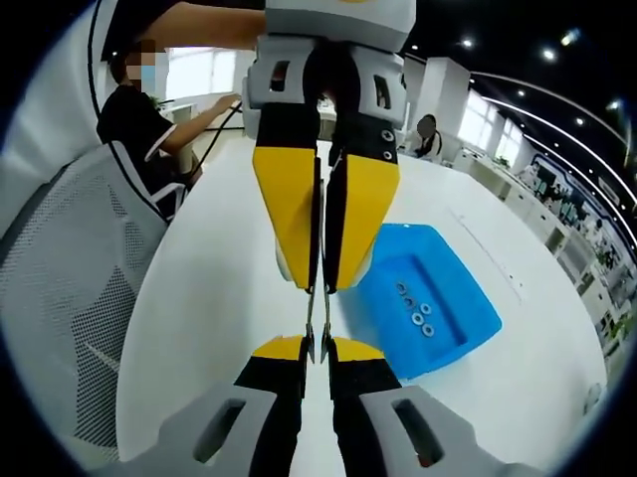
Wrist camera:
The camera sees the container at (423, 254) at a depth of 26.9 cm.
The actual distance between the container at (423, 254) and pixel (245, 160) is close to 45.1 cm.
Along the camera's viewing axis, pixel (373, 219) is 7.1 cm out.
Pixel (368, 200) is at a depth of 7.0 cm.
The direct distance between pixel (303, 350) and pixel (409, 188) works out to 51.5 cm.
